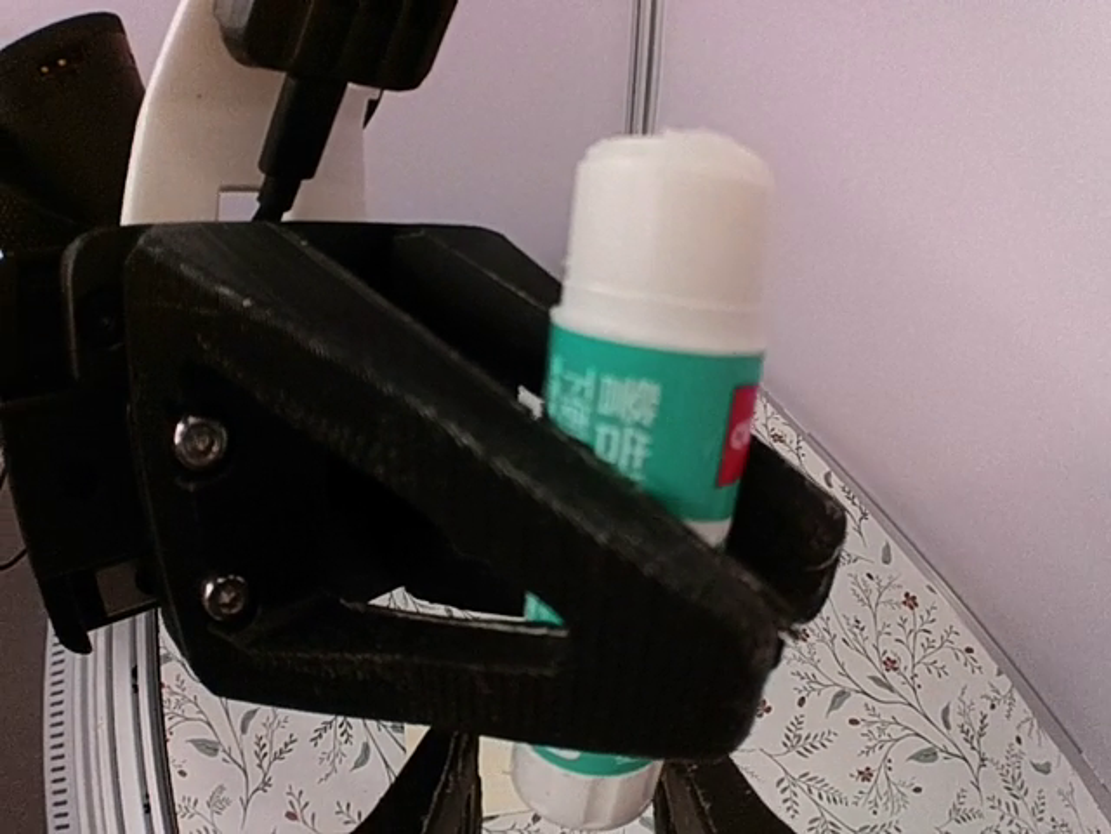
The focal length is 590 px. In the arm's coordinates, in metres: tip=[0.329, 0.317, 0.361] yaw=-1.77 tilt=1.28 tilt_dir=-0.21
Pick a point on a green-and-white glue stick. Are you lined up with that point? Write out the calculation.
Green-and-white glue stick: pixel (657, 329)
Going straight down, the gripper lands at: (565, 716)
Gap right in the image: about 0.005 m
Gap up in the image: about 0.001 m
Image right, in the arm's axes = (cos(yaw), sin(yaw)) = (cos(-1.77), sin(-1.77)) = (-0.198, -0.980)
Image up, in the arm's axes = (-sin(yaw), cos(yaw)) = (0.980, -0.198)
Move = gap right * image right + gap up * image up = 0.005 * (-0.198, -0.980) + 0.001 * (0.980, -0.198) = (0.000, -0.005) m
Target = tip + move = (0.329, 0.317) + (0.000, -0.005) = (0.329, 0.312) m
Distance to move = sqrt(0.000^2 + (-0.005)^2) = 0.005 m
Lined up (within 0.02 m)? 0.005 < 0.02, so yes
